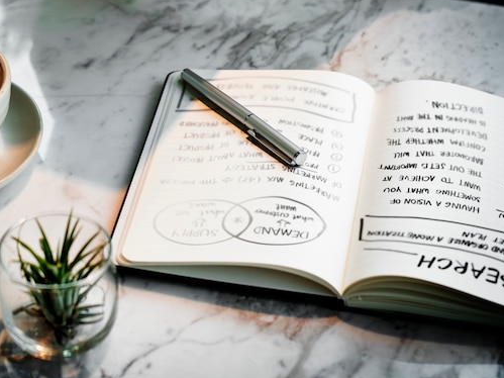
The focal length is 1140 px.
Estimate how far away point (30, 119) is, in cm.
83.5
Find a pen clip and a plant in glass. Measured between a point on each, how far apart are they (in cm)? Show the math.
Pen clip: pixel (270, 148), depth ≈ 81.0 cm
Plant in glass: pixel (57, 284), depth ≈ 67.0 cm
Difference in the image plane ≈ 15.2 cm
Depth difference = 81.0 - 67.0 = 14.0 cm
Distance = √(difference in the image plane² + depth difference²) = √(15.2² + 14.0²) = 20.7 cm
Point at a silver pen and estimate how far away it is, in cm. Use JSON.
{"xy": [245, 120], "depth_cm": 83.0}
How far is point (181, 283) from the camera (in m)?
0.741
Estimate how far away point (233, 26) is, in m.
0.991
